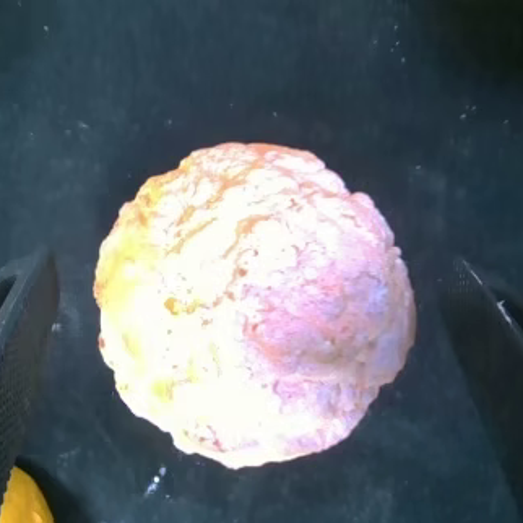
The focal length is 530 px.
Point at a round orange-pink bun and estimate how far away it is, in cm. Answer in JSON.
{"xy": [254, 301], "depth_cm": 9.1}
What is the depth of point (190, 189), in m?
0.104
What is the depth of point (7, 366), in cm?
9.4
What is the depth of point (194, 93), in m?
0.136
